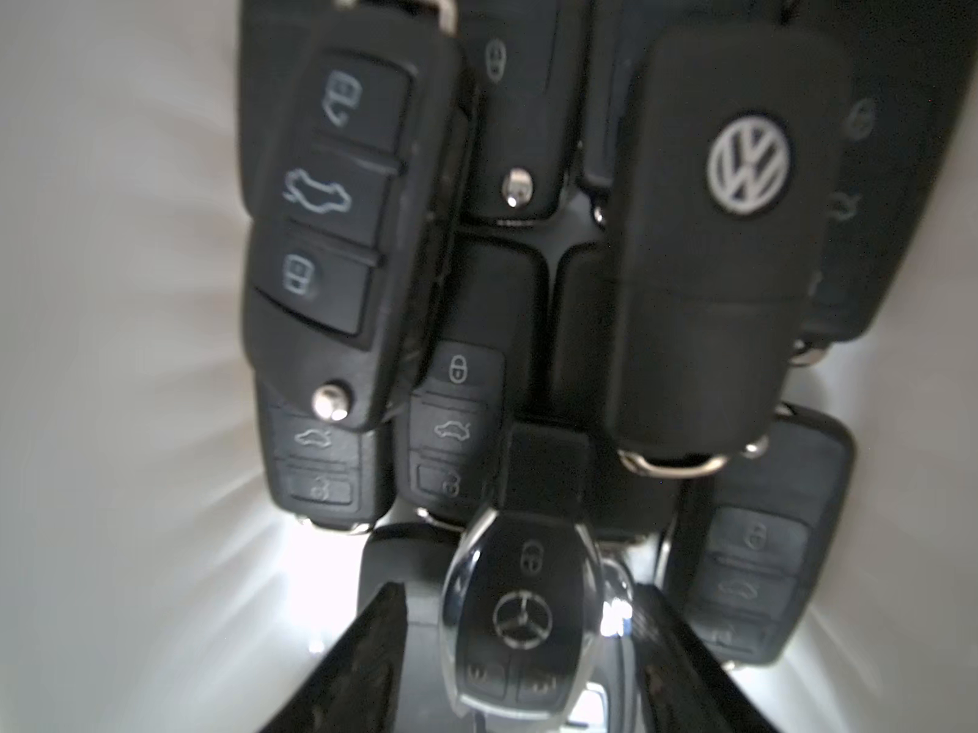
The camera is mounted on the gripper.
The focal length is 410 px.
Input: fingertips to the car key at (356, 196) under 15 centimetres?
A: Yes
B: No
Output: A: Yes
